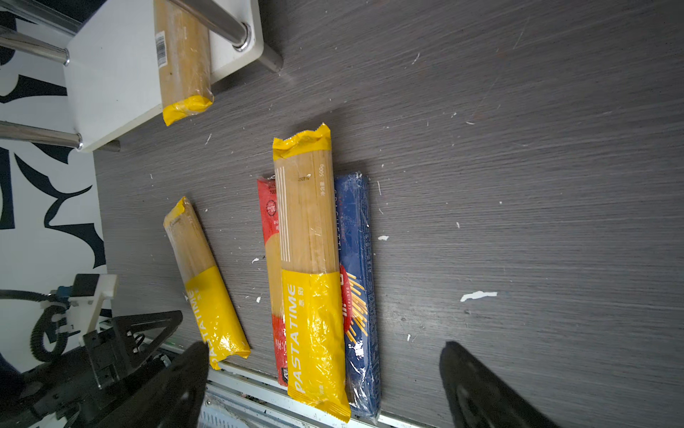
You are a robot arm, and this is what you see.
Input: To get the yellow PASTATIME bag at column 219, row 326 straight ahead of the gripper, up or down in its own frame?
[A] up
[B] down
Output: B
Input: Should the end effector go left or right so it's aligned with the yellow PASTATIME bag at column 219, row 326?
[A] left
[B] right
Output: A
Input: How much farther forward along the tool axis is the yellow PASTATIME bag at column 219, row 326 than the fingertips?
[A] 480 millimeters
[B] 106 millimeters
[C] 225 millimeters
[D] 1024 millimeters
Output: C
